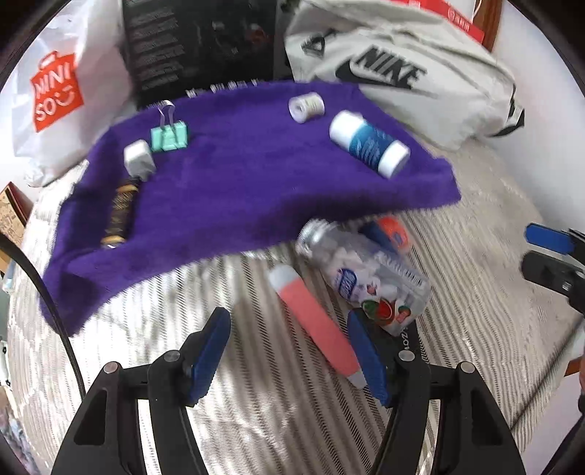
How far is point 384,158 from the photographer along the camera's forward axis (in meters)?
0.17

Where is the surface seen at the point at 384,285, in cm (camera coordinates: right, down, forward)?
(4.6, 1.6, 10.2)

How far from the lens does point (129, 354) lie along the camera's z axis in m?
0.11

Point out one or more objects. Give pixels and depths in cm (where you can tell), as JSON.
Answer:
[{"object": "clear plastic bottle", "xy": [362, 274]}, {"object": "thread spool", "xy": [305, 106]}, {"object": "white charger plug", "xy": [138, 159], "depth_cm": 16.0}, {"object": "orange-and-blue tin", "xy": [389, 230], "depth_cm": 14.3}, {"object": "blue-and-white bottle", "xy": [369, 145], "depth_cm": 17.5}, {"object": "dark gold-banded tube", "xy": [118, 211], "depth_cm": 14.6}]

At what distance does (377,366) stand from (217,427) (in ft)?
0.32

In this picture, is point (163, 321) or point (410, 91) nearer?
point (163, 321)

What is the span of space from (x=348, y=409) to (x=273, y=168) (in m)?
0.19

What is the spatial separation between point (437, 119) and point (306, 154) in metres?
0.21

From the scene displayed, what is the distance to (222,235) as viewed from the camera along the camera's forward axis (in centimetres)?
12.5

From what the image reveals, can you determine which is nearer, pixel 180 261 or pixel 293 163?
pixel 180 261

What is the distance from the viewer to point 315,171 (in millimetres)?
187

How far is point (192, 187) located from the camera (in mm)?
172

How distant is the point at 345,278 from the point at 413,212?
116 mm

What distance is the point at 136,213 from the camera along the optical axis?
0.515 ft

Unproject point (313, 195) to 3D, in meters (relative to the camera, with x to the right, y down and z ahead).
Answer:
(0.014, -0.034, 0.128)

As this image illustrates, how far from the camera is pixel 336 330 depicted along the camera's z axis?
0.12m

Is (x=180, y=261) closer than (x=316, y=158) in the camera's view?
Yes

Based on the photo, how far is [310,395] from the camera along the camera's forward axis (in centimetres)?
10.9
